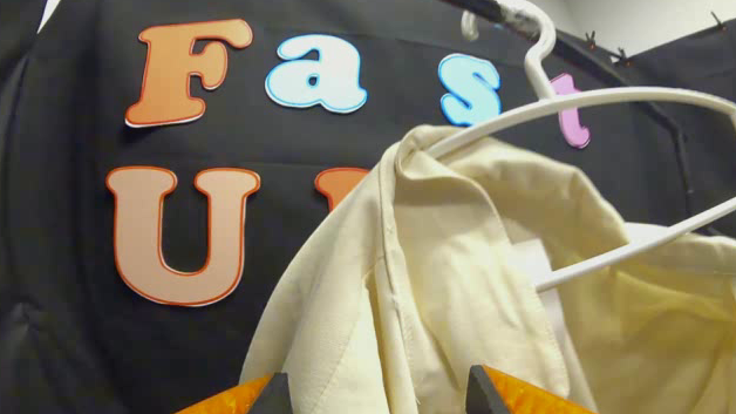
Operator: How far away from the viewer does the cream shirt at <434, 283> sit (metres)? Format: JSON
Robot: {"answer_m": 0.157}
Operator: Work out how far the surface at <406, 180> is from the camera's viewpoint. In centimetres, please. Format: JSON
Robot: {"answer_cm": 16.6}
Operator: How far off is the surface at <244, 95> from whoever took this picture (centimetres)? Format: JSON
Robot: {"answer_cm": 76.6}
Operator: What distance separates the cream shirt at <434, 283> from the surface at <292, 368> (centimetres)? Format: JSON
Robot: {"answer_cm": 7.2}
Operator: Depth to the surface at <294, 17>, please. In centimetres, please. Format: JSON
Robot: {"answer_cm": 86.3}
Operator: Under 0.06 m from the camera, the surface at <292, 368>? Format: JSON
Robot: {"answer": false}
